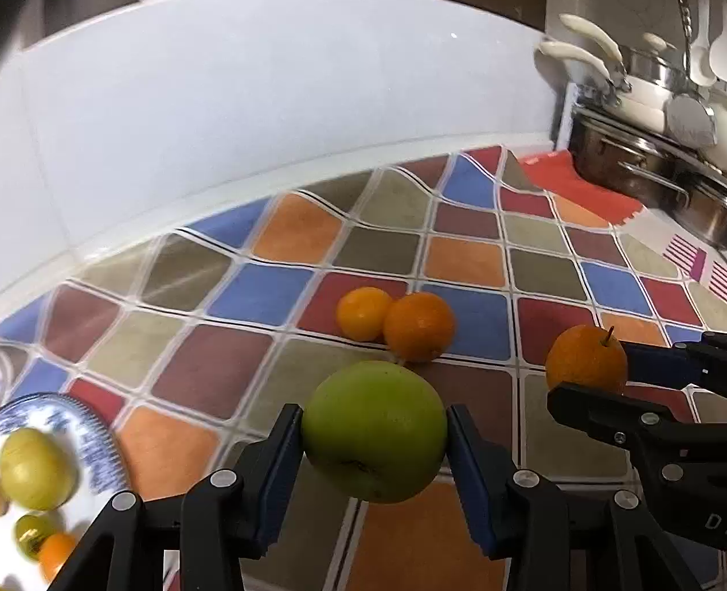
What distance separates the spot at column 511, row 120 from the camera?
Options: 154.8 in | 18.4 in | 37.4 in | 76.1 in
18.4 in
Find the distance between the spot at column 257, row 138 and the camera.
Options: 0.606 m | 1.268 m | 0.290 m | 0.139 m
0.290 m
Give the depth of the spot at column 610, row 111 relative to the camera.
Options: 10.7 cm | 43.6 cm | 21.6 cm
43.6 cm
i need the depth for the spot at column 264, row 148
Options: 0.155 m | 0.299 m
0.299 m
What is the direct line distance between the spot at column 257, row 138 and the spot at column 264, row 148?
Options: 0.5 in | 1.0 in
0.5 in
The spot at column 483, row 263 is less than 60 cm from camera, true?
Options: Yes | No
Yes
